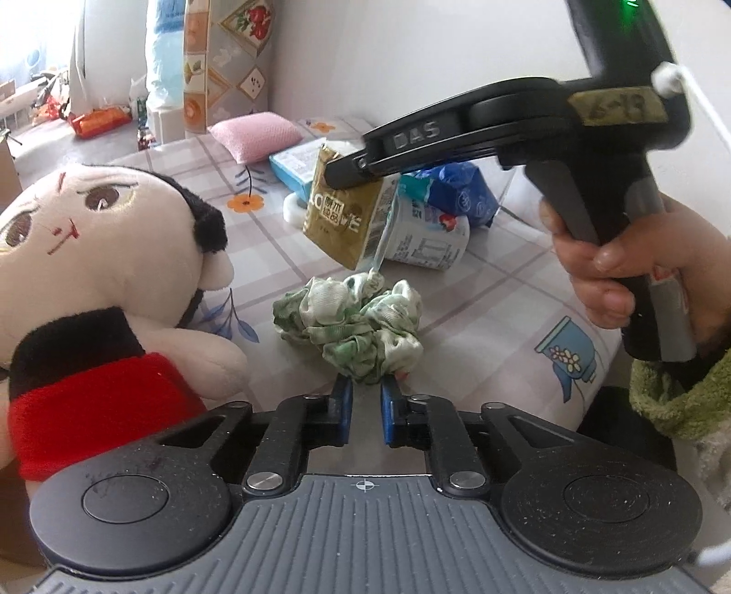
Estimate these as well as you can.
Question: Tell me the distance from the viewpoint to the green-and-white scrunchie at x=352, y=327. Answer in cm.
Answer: 14.0 cm

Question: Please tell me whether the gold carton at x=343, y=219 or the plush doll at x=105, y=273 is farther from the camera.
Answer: the gold carton

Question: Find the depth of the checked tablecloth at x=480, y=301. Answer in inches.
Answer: 9.5 in

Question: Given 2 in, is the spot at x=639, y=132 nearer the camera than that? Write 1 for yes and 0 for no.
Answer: 0

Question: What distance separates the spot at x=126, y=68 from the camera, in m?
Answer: 1.374 m

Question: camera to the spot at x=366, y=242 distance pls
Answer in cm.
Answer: 20.3 cm

